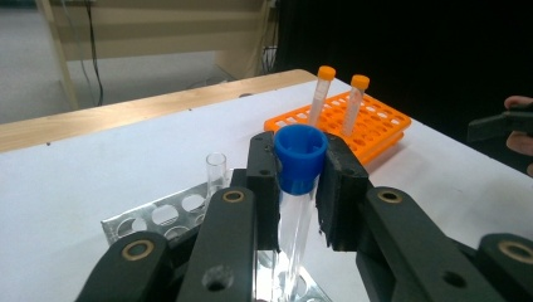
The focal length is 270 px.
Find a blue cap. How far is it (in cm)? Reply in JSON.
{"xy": [301, 141], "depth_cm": 10.7}
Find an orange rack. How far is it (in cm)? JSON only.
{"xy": [382, 122], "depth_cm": 43.3}
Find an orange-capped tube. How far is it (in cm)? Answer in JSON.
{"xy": [326, 72], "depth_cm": 34.2}
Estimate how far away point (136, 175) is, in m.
0.327
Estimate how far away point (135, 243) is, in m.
0.059
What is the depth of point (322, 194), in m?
0.095
